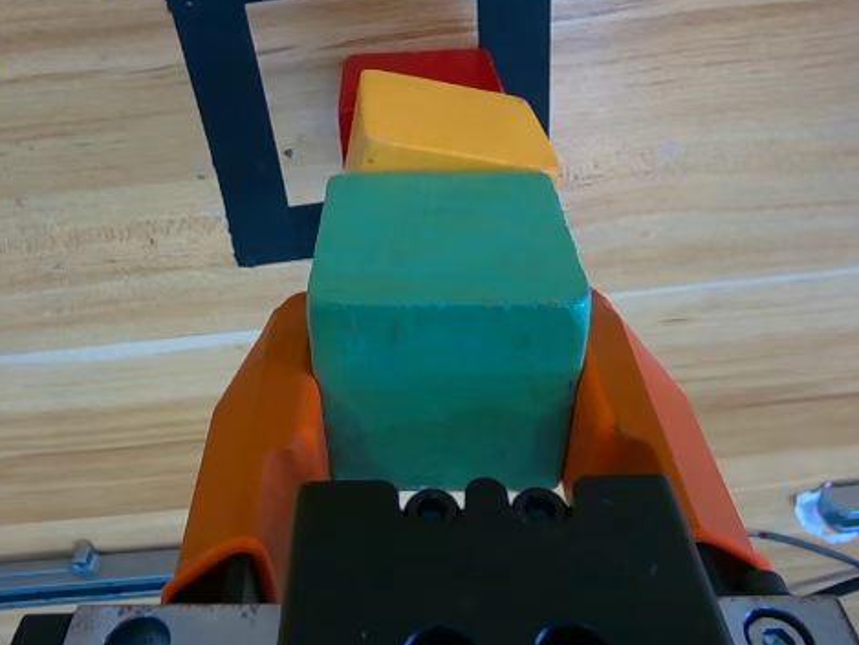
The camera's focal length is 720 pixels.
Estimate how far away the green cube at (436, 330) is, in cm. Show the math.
Real size ≈ 4.0 cm
Opposite edges: (310, 330), (587, 330)
Size in the image = 587 - 310 = 277 px
Depth = focal length · real size / size in the image = 720 · 4.0 / 277 = 10.4 cm
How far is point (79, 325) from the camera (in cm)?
25.0
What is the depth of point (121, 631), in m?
0.076
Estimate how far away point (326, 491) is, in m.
0.077
